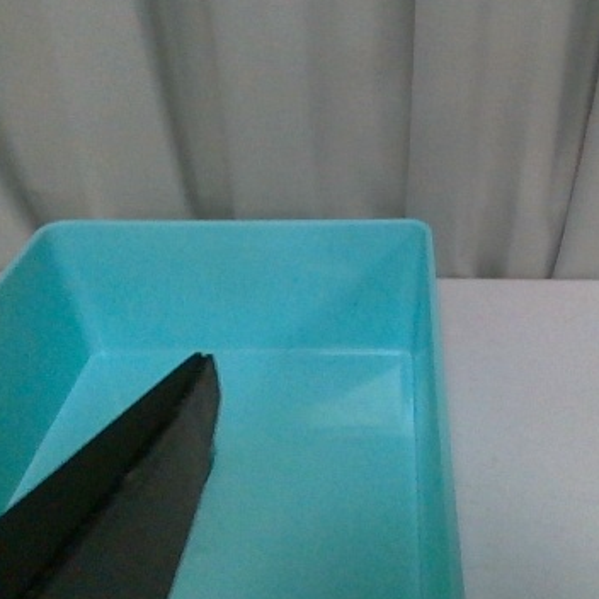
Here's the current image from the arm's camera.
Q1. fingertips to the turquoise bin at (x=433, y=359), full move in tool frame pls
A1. right: 0.3 in; down: 5.9 in; forward: 6.5 in

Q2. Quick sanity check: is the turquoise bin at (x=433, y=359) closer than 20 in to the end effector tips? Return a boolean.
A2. true

